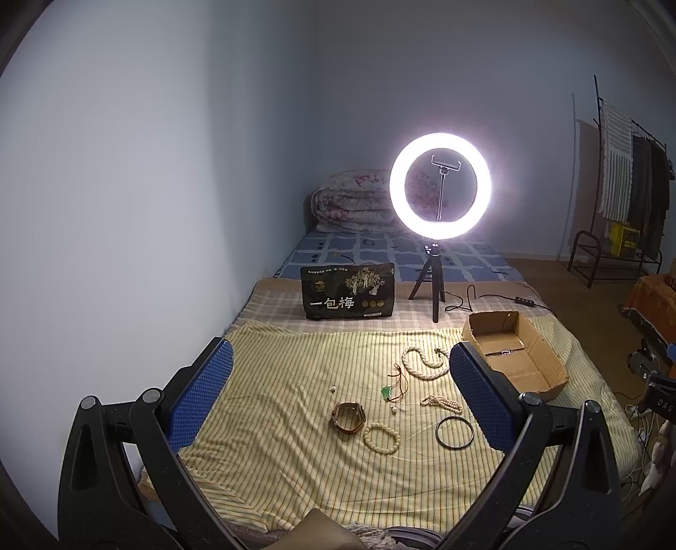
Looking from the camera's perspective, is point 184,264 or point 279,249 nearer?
point 184,264

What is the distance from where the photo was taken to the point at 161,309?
0.404 metres

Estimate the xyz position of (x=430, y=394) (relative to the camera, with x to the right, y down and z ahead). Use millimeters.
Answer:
(176, 243, 435)

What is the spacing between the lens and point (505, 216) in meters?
1.769

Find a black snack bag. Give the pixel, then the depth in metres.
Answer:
(348, 296), 0.665 metres

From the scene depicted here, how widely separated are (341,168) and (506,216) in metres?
1.373

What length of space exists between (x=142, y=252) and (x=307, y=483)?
45.7 centimetres

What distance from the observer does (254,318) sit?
0.683 metres

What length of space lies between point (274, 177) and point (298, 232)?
39.2 centimetres

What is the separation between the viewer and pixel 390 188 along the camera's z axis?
0.568m

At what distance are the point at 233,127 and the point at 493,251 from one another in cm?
126.5

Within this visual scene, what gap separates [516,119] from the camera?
1.416 m

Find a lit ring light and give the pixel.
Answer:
[440,188]

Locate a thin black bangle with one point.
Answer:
(454, 431)

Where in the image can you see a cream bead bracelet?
(381, 439)

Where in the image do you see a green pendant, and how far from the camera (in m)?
(386, 393), 0.448 m

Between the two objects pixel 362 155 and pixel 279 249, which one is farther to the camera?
pixel 362 155

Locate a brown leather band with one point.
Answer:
(348, 416)

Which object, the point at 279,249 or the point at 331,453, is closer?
the point at 331,453

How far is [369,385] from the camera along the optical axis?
0.473 metres

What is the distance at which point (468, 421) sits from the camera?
363 mm

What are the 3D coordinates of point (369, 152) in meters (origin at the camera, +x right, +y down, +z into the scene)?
(0.218, -0.809, 1.707)

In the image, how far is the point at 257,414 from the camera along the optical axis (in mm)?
402
